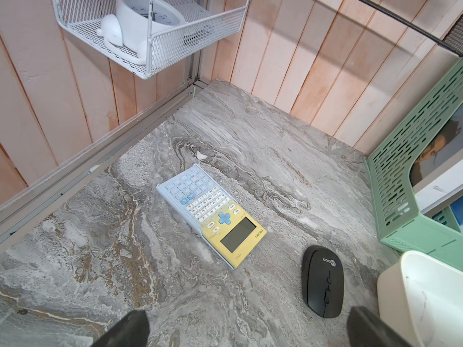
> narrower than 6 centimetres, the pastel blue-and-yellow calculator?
Nope.
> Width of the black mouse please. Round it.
I'd put it at 6 centimetres.
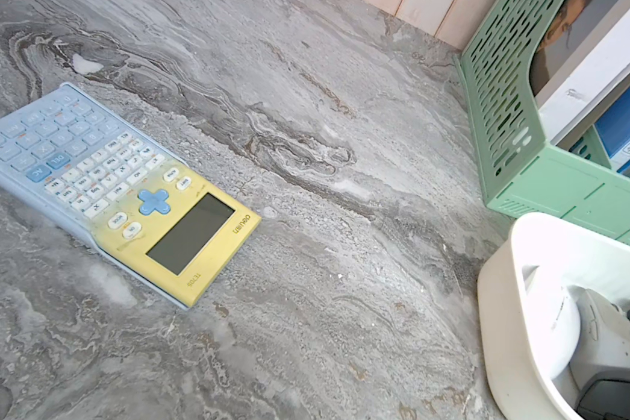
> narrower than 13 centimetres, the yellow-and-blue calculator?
Yep.
